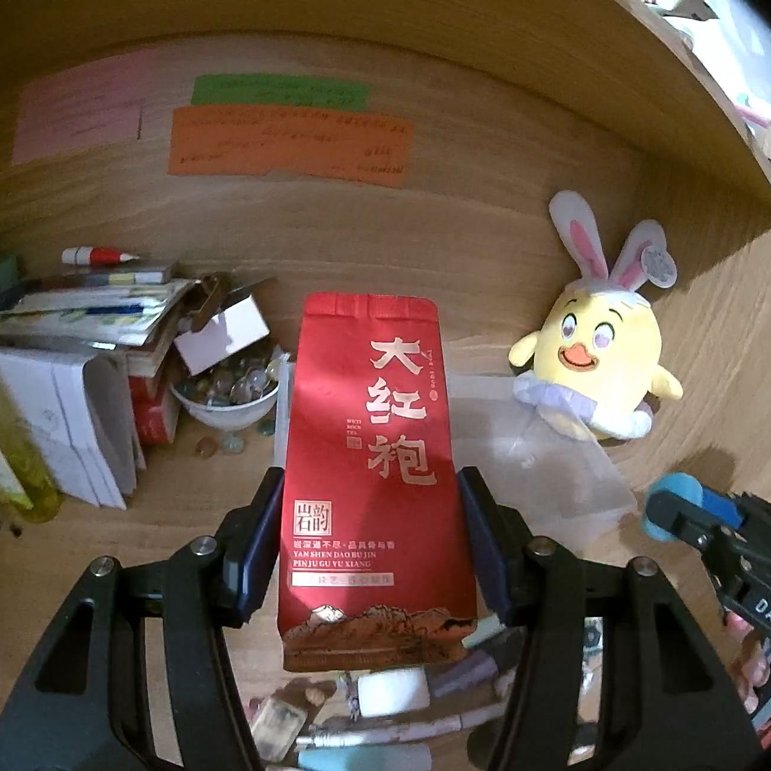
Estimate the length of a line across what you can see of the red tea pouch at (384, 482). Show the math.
Real size ≈ 5.1 cm
Endpoints: (284, 482), (456, 482)
Apparent size = 456 - 284 = 172 px
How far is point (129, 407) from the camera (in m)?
0.229
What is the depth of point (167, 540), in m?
0.215
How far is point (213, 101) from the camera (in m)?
0.208
